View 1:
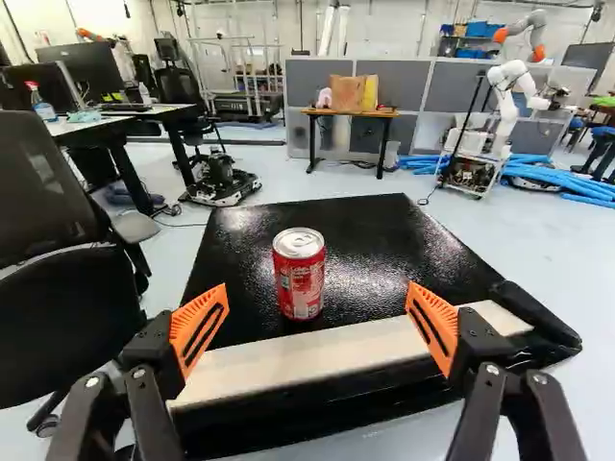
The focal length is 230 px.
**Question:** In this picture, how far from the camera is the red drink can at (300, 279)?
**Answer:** 23.8 cm.

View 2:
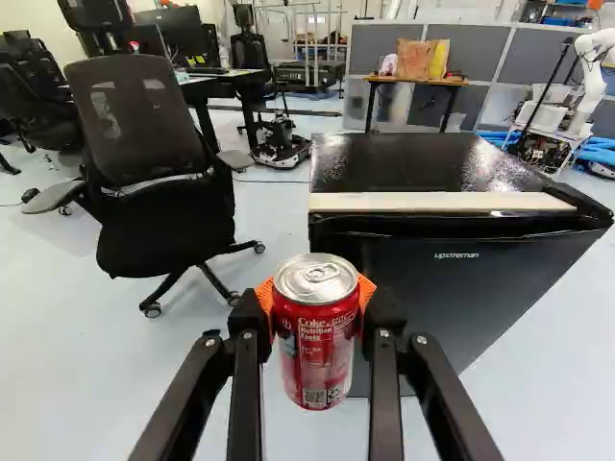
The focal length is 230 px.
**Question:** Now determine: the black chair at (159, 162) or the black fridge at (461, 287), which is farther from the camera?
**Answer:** The black chair.

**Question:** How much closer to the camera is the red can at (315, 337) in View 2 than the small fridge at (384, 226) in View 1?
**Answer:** 31.7 cm.

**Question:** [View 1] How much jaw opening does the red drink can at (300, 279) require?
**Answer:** 5.4 cm.

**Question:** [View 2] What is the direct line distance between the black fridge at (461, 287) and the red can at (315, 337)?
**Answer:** 38.5 cm.

